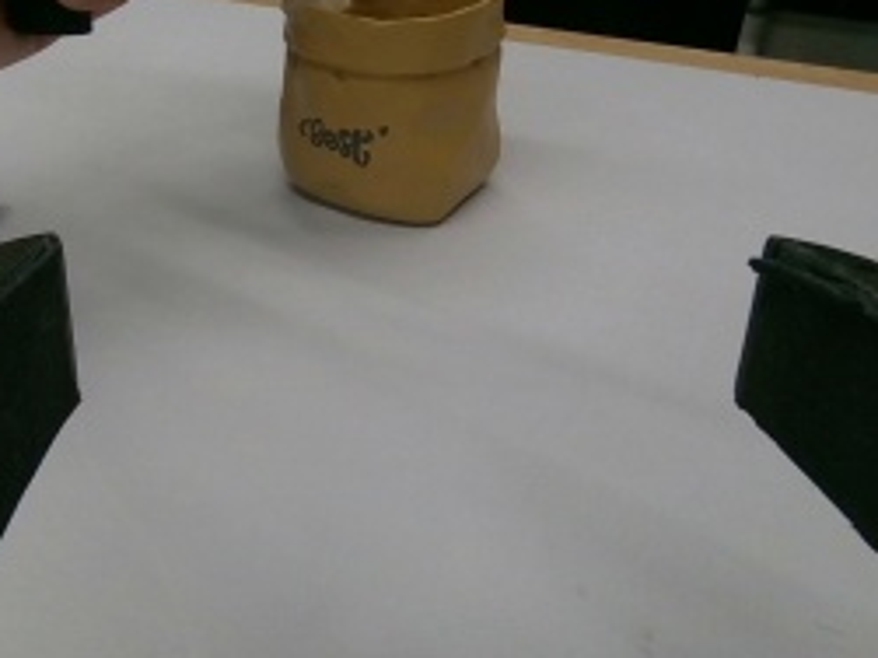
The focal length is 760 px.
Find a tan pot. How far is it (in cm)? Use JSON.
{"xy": [393, 89], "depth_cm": 25.3}
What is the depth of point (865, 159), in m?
0.307
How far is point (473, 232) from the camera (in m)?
0.275
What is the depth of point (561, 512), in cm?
17.2
